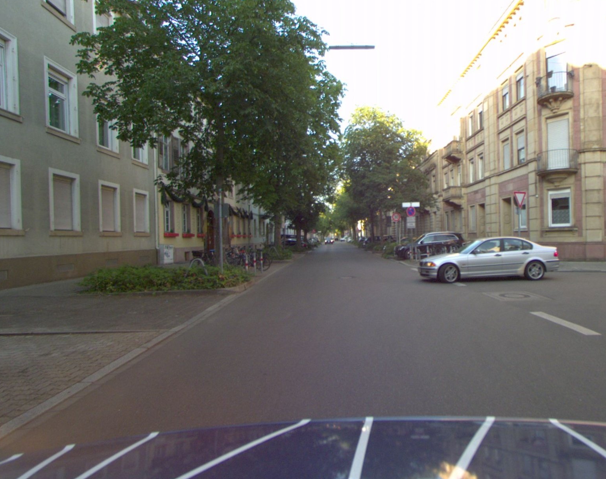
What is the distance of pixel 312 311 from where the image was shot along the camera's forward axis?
8.06 metres

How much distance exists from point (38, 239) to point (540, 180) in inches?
805

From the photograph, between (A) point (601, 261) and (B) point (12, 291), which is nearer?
(B) point (12, 291)

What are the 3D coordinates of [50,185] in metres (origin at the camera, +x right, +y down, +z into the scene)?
(-8.17, -1.81, 13.86)

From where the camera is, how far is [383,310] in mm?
7563

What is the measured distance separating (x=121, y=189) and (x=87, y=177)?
7.42ft

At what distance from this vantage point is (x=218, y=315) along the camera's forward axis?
8628 millimetres

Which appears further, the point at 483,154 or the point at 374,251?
the point at 374,251

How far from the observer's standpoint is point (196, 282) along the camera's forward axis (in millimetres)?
10972

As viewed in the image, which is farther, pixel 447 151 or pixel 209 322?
pixel 447 151

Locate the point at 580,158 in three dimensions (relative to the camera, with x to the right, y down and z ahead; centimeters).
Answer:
(1277, -376, 1434)

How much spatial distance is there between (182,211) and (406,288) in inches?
698

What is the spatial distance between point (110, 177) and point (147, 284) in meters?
7.76

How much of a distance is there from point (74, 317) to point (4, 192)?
19.2 ft

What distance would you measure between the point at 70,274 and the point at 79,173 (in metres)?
3.73

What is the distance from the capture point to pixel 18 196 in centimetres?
1262

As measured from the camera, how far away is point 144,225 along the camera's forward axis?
20017 mm

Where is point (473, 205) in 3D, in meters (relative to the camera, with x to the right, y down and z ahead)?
(12.80, -2.56, 24.80)

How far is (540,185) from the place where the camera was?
15959mm

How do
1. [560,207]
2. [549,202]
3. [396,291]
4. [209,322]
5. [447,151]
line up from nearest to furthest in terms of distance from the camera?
[209,322], [396,291], [549,202], [560,207], [447,151]

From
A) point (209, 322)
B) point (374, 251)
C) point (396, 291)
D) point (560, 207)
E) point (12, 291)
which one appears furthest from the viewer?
point (374, 251)

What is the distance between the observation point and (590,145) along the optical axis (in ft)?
46.1

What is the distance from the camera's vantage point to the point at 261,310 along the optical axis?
28.7 feet
